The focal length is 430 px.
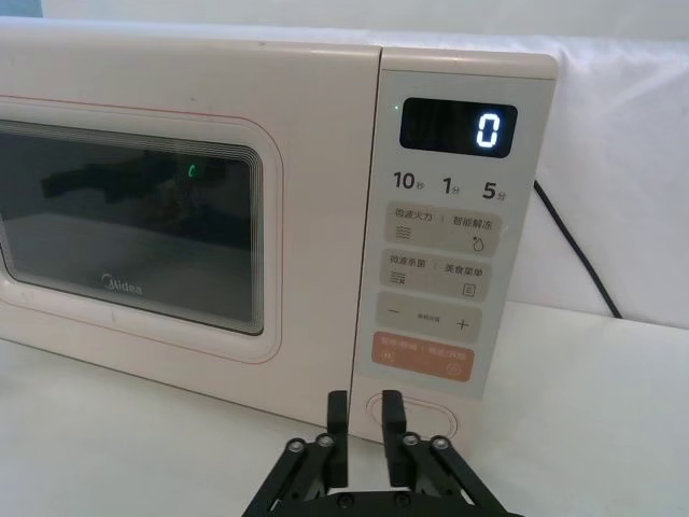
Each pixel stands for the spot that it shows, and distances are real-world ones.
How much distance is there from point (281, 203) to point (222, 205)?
0.041m

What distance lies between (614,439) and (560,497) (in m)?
0.082

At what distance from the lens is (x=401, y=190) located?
0.219 meters

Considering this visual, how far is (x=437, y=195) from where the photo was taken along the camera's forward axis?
0.215 meters

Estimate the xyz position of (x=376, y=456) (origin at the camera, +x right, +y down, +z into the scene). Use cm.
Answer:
(2.3, 13.4, 29.1)

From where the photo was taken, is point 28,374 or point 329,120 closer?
point 329,120

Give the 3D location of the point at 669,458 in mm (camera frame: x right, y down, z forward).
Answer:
(238, 144, 307)

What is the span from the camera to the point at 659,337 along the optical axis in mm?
460

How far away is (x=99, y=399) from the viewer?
1.064 ft

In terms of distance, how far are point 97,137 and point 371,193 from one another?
17.9 cm

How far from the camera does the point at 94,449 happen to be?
281mm

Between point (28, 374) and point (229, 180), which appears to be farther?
point (28, 374)

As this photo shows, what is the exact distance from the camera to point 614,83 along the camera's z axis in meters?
0.414

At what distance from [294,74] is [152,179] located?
0.117 meters

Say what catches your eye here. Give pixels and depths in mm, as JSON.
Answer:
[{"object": "control panel", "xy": [447, 253], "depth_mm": 224}, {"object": "button", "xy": [421, 415], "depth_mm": 266}]

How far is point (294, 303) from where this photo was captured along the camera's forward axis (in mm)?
264

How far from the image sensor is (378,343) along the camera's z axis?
0.255 m

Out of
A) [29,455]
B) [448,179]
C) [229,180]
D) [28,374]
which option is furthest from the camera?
[28,374]
